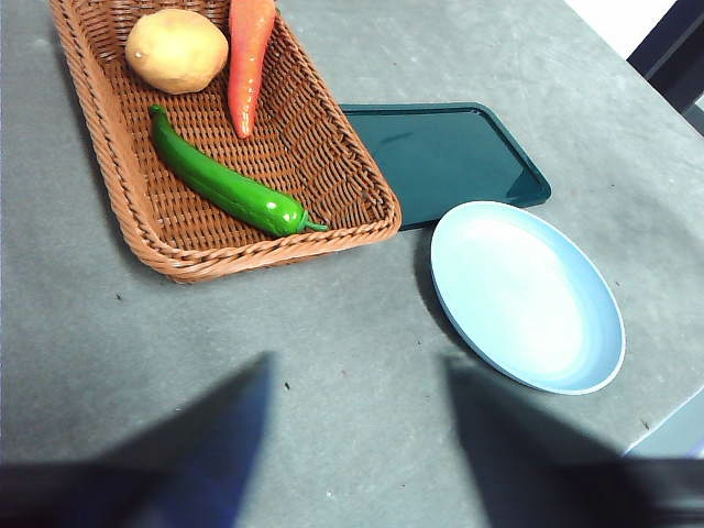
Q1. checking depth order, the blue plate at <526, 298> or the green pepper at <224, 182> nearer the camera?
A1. the green pepper

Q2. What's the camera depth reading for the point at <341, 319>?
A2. roughly 38.3 cm

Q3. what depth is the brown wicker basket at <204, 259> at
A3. roughly 29.3 cm

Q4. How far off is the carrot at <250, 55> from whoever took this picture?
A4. roughly 44.1 cm

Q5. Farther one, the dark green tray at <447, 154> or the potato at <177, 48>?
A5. the dark green tray

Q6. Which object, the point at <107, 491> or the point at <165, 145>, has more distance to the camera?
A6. the point at <165, 145>

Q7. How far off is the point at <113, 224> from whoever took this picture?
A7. roughly 35.7 cm

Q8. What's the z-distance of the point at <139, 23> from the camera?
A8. roughly 39.6 cm

